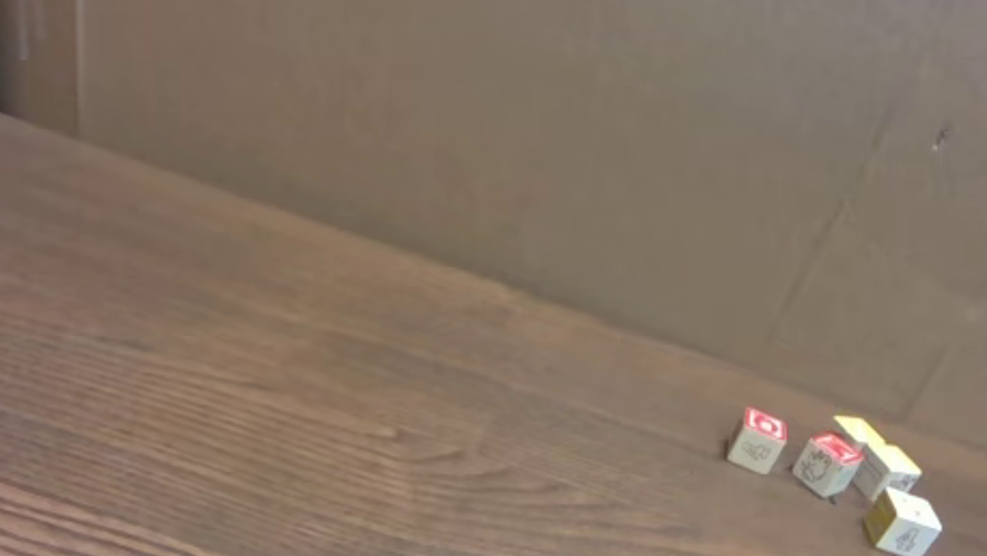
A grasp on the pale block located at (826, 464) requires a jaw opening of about 3.6 centimeters.
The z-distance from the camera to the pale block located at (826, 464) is 47.6 centimeters.
